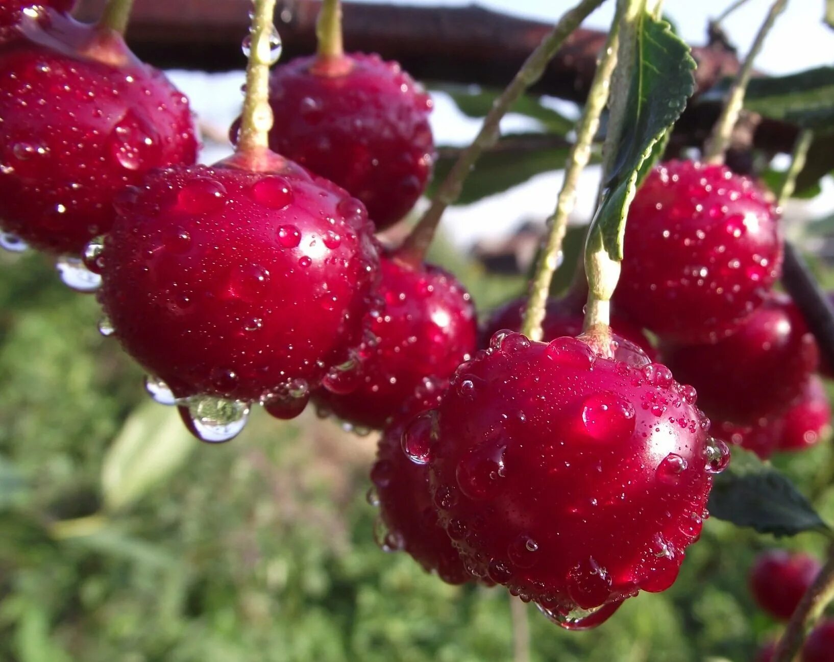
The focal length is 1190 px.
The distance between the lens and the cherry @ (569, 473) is 0.072 m.
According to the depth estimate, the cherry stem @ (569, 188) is 0.081 m from the camera.
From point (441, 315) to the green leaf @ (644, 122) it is 0.025 m.
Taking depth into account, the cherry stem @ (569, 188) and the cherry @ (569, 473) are 0.020 m apart.
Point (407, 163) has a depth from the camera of 0.101 m.
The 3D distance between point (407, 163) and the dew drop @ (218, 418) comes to 0.029 m.
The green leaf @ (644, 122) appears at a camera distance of 0.079 m.
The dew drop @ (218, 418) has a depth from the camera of 0.086 m.
